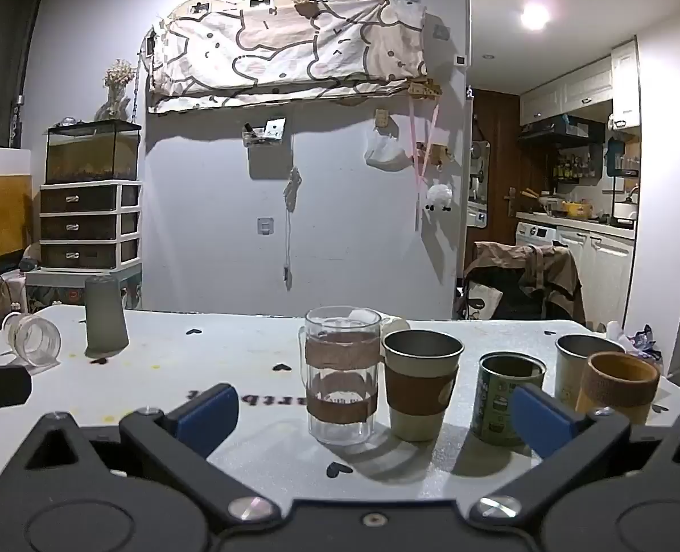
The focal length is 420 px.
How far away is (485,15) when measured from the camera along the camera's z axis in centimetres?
179.5

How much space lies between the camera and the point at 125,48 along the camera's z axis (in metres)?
1.284

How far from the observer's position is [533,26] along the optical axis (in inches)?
71.16

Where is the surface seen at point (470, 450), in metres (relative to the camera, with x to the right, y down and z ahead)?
(0.131, 0.179, 0.391)

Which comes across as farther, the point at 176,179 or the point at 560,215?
the point at 560,215

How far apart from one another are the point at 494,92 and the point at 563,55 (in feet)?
3.904

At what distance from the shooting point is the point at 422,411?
0.399m

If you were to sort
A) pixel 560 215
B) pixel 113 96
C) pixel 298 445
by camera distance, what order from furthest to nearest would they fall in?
pixel 560 215, pixel 113 96, pixel 298 445

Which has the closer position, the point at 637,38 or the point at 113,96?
the point at 113,96

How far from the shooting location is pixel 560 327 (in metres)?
0.780

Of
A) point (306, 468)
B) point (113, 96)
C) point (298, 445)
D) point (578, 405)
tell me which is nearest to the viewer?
point (578, 405)

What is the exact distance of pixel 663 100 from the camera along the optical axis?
1417 mm

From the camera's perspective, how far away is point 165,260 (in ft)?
4.704

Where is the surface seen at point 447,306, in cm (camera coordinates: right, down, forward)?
(37.7, 10.6, 145.3)

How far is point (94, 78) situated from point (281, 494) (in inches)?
64.37

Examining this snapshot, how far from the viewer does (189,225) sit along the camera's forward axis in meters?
1.412

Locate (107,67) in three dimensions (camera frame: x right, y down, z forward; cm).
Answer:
(-90.3, -78.8, 129.6)

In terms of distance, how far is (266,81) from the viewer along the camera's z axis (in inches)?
50.15

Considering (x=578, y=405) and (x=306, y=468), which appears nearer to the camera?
(x=578, y=405)

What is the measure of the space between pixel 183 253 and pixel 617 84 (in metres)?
2.340

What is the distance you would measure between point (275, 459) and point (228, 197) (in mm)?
1150

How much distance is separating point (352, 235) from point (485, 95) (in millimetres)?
2673

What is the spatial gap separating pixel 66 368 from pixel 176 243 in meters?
0.941
